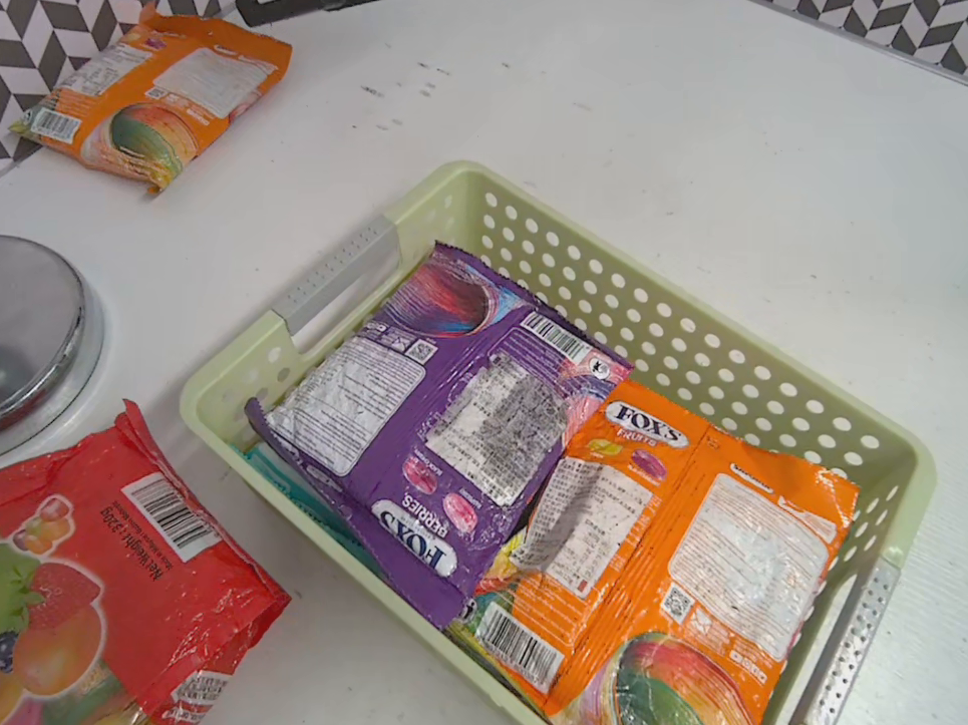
Is the part of the red fruit-printed bag @ (16,644) lost if only the left half of the frame is kept?
no
Which image half, right or left, should the arm drop a lid in so it shares a side with the part of the red fruit-printed bag @ (16,644)?
left
